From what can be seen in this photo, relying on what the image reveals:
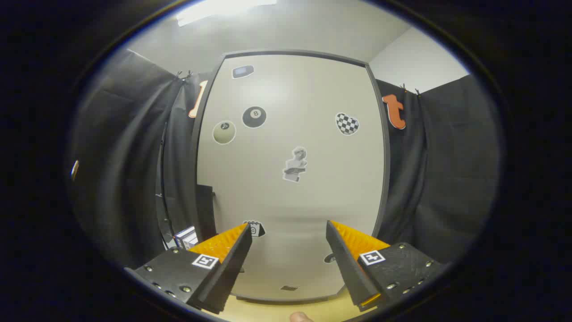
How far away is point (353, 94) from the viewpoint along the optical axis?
23.6 centimetres

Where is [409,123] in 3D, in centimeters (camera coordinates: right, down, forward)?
(76.9, -32.0, 67.0)

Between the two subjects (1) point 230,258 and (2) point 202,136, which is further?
(2) point 202,136

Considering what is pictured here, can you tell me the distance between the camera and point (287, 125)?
0.229 meters

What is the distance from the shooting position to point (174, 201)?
0.614m

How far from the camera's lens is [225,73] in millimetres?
221

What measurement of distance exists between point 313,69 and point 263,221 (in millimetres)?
345

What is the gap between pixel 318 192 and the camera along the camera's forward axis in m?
0.231

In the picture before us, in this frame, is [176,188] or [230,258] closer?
[230,258]

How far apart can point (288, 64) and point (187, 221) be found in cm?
91.8

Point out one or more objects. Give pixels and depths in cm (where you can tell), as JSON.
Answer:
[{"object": "dark edge strip", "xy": [204, 210], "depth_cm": 19.5}, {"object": "small box", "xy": [185, 234]}, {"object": "closed cabinet door", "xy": [290, 179], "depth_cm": 22.9}]

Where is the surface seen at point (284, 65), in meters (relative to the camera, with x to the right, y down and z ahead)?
(-0.010, -0.235, 0.229)

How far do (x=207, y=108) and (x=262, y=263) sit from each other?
0.355m

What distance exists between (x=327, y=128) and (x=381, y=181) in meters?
0.152

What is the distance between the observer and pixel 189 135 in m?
0.611

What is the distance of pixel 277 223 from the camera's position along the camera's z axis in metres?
0.228

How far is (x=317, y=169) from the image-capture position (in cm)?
23.1

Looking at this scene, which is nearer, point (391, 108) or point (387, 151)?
point (387, 151)
